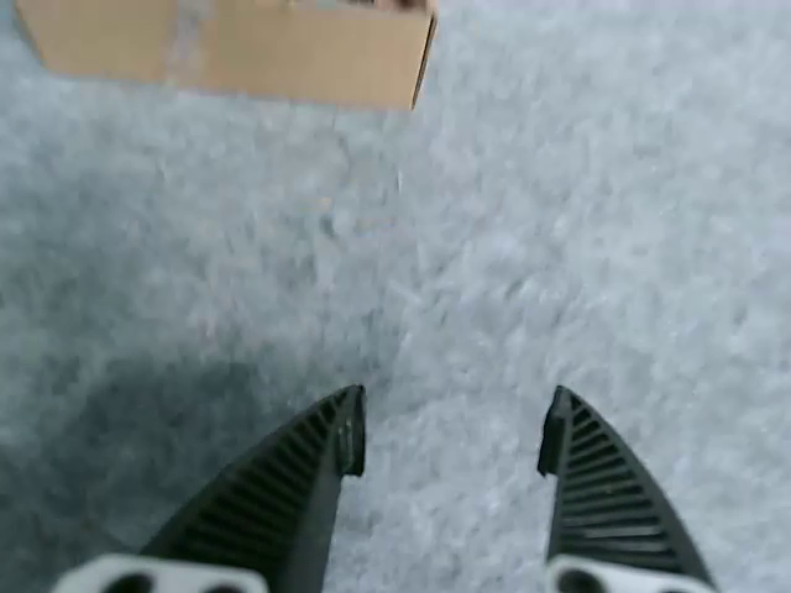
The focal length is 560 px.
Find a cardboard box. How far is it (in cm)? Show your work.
Pixel: (339, 52)
Opposite edges: (40, 54), (428, 54)
Size in pixels = 428 - 40 = 388 px
Physical size: about 15.0 cm
Depth = focal length * physical size / size in pixels = 560 * 15.0 / 388 = 21.6 cm
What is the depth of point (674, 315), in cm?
22.1
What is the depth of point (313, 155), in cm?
22.7
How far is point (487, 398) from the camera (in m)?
0.19
